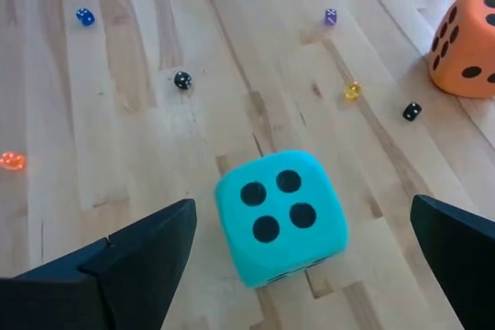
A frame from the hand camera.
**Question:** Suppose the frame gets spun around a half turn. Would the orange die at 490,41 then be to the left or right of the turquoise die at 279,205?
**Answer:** left

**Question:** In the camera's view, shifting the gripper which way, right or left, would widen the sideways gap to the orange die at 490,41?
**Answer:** left

